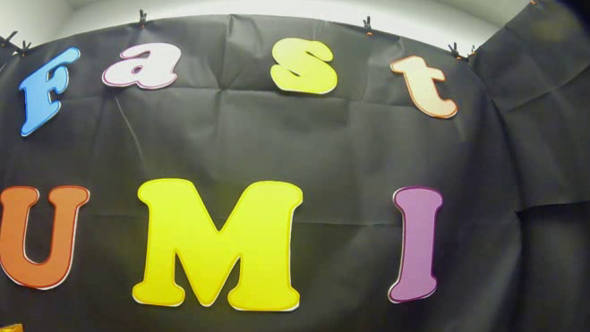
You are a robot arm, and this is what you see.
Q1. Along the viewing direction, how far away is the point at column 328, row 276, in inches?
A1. 21.5in

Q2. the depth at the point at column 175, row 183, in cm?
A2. 58.0cm

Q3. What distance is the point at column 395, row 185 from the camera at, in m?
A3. 0.662m

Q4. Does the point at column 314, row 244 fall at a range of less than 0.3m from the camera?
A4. Nope

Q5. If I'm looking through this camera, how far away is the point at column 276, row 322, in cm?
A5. 49.6cm

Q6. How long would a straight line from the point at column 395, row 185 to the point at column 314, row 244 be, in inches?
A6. 10.2in

